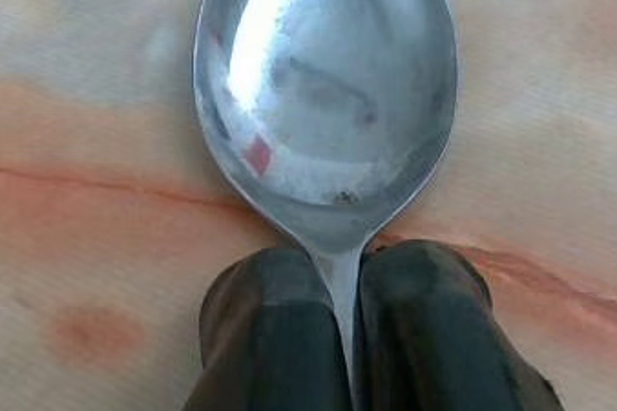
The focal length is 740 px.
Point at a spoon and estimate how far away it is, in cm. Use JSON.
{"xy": [327, 61], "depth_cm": 12.4}
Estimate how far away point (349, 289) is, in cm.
10.6
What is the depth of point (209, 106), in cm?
12.1
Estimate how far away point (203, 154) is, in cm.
11.7
